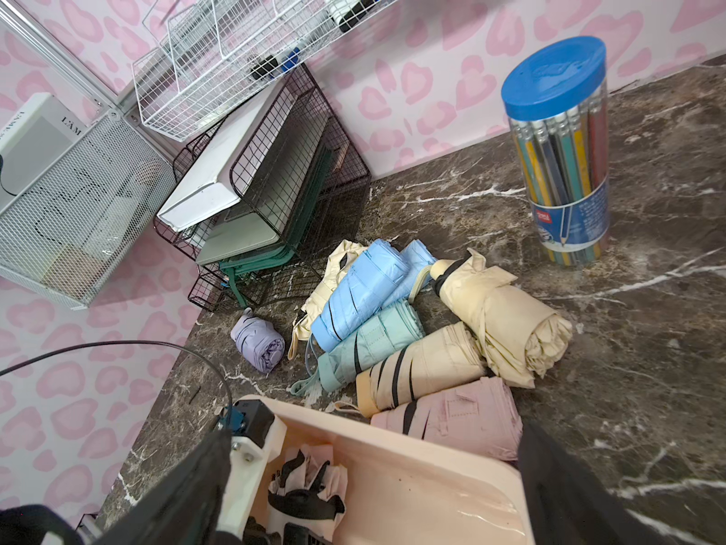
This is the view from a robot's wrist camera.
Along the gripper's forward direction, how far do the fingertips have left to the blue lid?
0.198 meters
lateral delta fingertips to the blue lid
right 0.139 meters
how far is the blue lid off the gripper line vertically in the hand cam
up 0.108 meters
